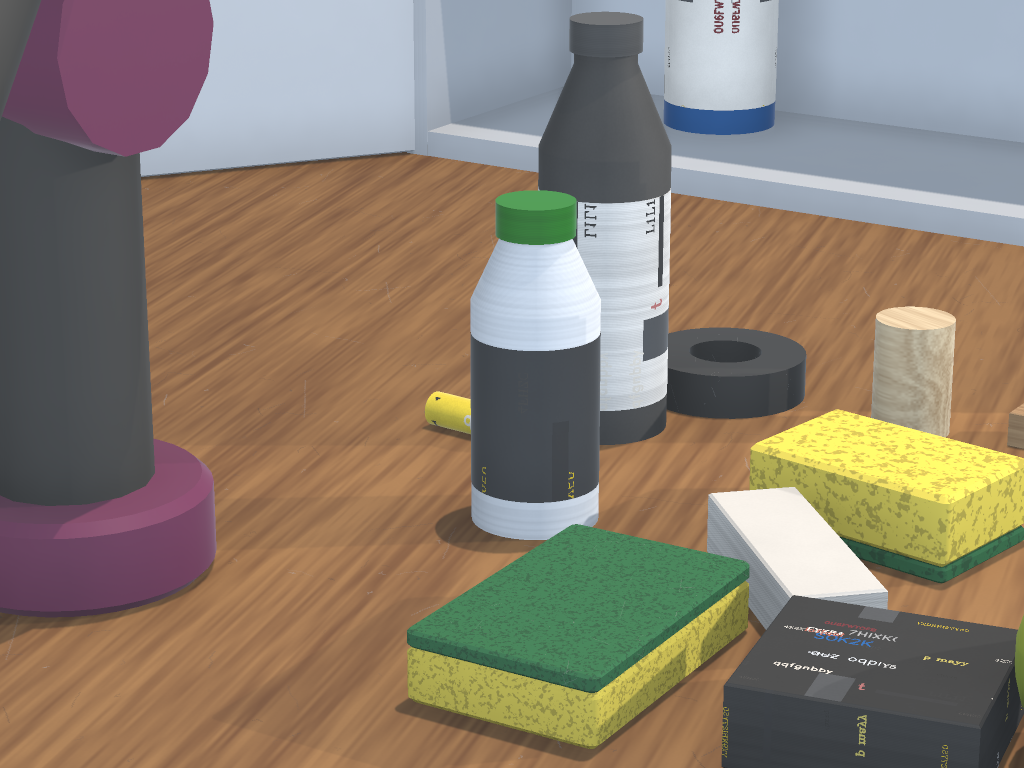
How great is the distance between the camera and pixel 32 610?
34.84 inches

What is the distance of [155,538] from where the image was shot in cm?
89.1

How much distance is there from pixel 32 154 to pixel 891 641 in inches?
12.85

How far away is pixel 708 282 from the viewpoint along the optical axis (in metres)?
1.29

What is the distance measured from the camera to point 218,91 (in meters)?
1.49

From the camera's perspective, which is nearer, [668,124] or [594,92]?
[594,92]

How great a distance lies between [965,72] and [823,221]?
0.608 feet

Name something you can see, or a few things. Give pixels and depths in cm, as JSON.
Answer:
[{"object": "sponge", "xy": [578, 634], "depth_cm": 81.3}]

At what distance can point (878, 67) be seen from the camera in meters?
1.55

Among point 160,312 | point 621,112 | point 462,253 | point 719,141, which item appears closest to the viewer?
point 621,112

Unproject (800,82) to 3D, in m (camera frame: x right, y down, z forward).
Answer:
(0.180, -0.188, 1.584)

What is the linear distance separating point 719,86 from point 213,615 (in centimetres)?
72.1

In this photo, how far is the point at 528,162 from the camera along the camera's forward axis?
1.51 meters

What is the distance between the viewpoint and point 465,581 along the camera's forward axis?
92.0 centimetres

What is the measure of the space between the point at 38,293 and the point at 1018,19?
79.7cm

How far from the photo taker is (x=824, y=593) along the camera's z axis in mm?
848

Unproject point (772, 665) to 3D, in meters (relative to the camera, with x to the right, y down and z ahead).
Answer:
(0.080, 0.087, 0.783)

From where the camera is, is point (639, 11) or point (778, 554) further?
point (639, 11)
